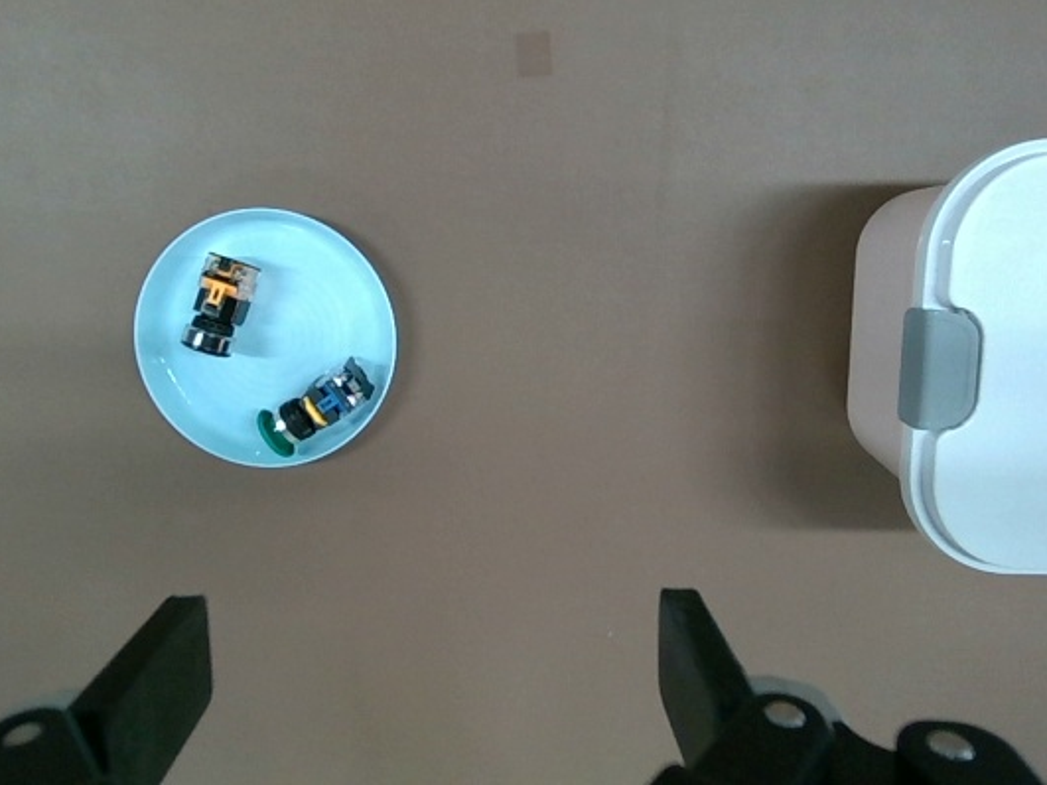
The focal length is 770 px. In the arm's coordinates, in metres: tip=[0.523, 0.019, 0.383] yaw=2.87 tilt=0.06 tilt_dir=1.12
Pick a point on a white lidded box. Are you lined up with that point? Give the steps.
White lidded box: at (1014, 352)
Where the gripper would land: (479, 324)
Gap right in the image ≈ 0.284 m
Gap up in the image ≈ 0.005 m (measured in the arm's xy plane; from this camera angle, the point appears below the landing spot)
Image right, in the arm's axes = (cos(yaw), sin(yaw)) = (cos(2.87), sin(2.87)) = (-0.963, 0.268)
Image up, in the arm's axes = (-sin(yaw), cos(yaw)) = (-0.268, -0.963)
Move = gap right · image right + gap up · image up = 0.284 · (-0.963, 0.268) + 0.005 · (-0.268, -0.963) = (-0.275, 0.071) m
New position = tip + move = (0.523, 0.019) + (-0.275, 0.071) = (0.248, 0.090) m
Length of the move = √((-0.275)² + 0.071²) = 0.284 m
Lined up (within 0.02 m)? 0.284 ≥ 0.02, so no
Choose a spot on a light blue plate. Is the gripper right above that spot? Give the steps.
Light blue plate: at (300, 279)
Where the gripper would land: (479, 324)
Gap right in the image ≈ -0.126 m
Gap up in the image ≈ 0.036 m
Image right, in the arm's axes = (cos(yaw), sin(yaw)) = (cos(2.87), sin(2.87)) = (-0.963, 0.268)
Image up, in the arm's axes = (-sin(yaw), cos(yaw)) = (-0.268, -0.963)
Move = gap right · image right + gap up · image up = -0.126 · (-0.963, 0.268) + 0.036 · (-0.268, -0.963) = (0.112, -0.068) m
New position = tip + move = (0.523, 0.019) + (0.112, -0.068) = (0.635, -0.049) m
Length of the move = √(0.112² + (-0.068)²) = 0.131 m
Lined up (within 0.02 m)? 0.131 ≥ 0.02, so no
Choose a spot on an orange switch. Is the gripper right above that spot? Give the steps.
Orange switch: at (219, 306)
Where the gripper would land: (479, 324)
Gap right in the image ≈ -0.174 m
Gap up in the image ≈ 0.021 m
Image right, in the arm's axes = (cos(yaw), sin(yaw)) = (cos(2.87), sin(2.87)) = (-0.963, 0.268)
Image up, in the arm's axes = (-sin(yaw), cos(yaw)) = (-0.268, -0.963)
Move = gap right · image right + gap up · image up = -0.174 · (-0.963, 0.268) + 0.021 · (-0.268, -0.963) = (0.162, -0.067) m
New position = tip + move = (0.523, 0.019) + (0.162, -0.067) = (0.685, -0.048) m
Length of the move = √(0.162² + (-0.067)²) = 0.175 m
Lined up (within 0.02 m)? 0.175 ≥ 0.02, so no
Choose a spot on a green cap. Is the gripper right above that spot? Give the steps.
Green cap: at (275, 434)
Where the gripper would land: (479, 324)
Gap right in the image ≈ -0.144 m
Gap up in the image ≈ -0.070 m
Image right, in the arm's axes = (cos(yaw), sin(yaw)) = (cos(2.87), sin(2.87)) = (-0.963, 0.268)
Image up, in the arm's axes = (-sin(yaw), cos(yaw)) = (-0.268, -0.963)
Move = gap right · image right + gap up · image up = -0.144 · (-0.963, 0.268) + (-0.070) · (-0.268, -0.963) = (0.157, 0.029) m
New position = tip + move = (0.523, 0.019) + (0.157, 0.029) = (0.680, 0.048) m
Length of the move = √(0.157² + 0.029²) = 0.160 m
Lined up (within 0.02 m)? 0.160 ≥ 0.02, so no
